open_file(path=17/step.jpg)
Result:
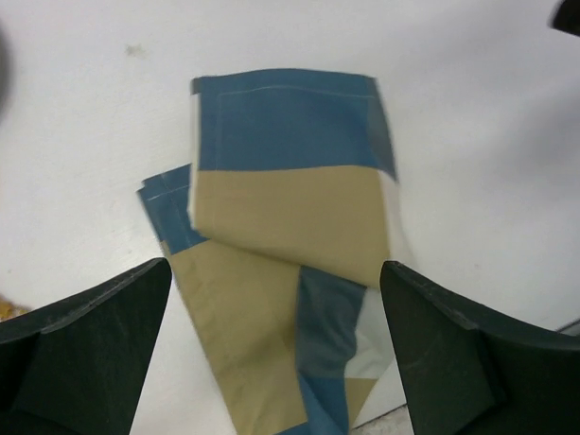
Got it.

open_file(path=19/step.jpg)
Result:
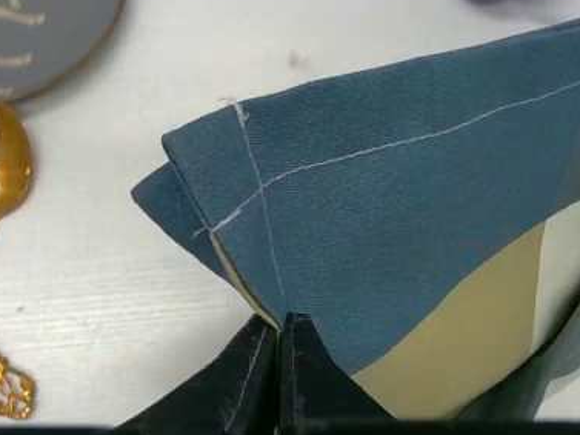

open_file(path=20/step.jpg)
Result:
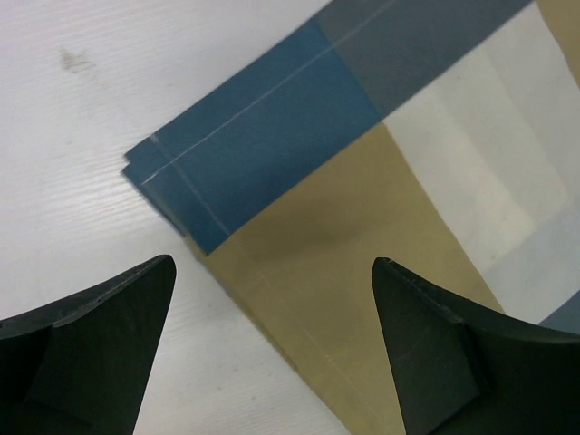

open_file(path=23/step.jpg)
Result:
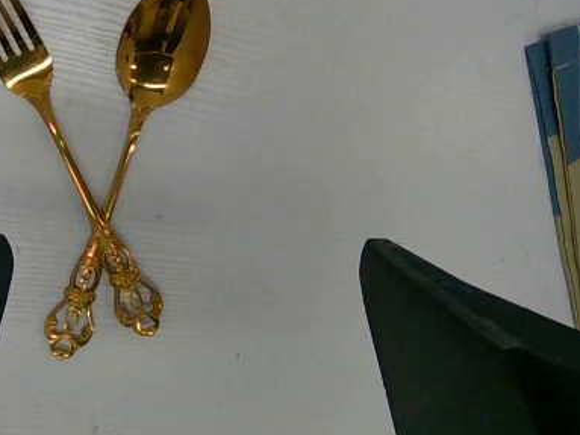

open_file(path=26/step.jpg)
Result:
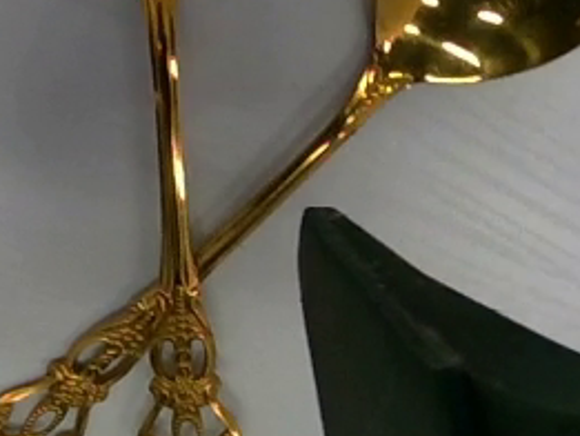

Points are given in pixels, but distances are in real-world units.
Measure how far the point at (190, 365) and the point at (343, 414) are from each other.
3.6 inches

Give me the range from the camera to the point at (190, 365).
8.1 inches

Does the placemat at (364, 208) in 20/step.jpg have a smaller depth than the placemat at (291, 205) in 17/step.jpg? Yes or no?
yes

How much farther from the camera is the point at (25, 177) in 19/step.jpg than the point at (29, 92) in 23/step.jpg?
3.7 inches

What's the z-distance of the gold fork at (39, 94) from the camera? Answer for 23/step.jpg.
10.7 inches

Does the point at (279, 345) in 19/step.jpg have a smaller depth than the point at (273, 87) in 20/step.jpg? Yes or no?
yes

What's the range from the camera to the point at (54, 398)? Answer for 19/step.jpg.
13.4 inches

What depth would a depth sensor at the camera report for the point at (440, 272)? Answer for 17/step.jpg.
14.5 inches

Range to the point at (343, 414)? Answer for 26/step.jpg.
4.7 inches

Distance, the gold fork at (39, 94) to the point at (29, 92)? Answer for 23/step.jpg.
0.2 inches

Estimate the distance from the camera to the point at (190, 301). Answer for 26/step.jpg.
7.7 inches

